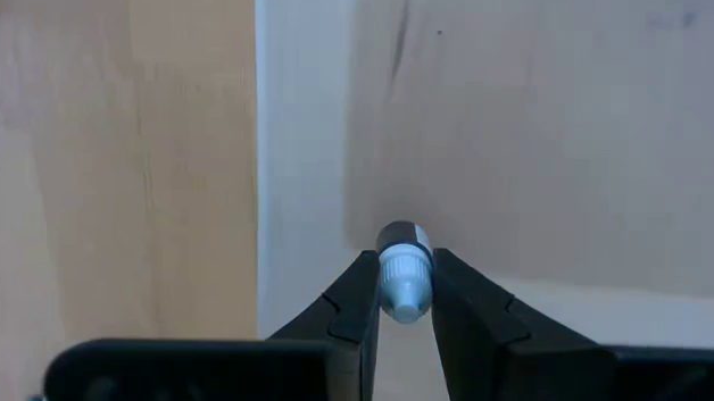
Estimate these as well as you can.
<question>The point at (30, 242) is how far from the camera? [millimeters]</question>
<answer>Depth: 158 mm.</answer>
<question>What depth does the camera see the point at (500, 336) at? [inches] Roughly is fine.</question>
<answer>About 2 in.</answer>
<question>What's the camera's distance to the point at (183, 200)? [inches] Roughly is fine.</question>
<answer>Approximately 6 in.</answer>
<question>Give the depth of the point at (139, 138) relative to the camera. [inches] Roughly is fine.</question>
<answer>It's roughly 6 in from the lens.</answer>
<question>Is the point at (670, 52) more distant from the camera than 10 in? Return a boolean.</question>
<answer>false</answer>
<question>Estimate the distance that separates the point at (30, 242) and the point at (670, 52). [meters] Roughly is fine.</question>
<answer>0.25 m</answer>
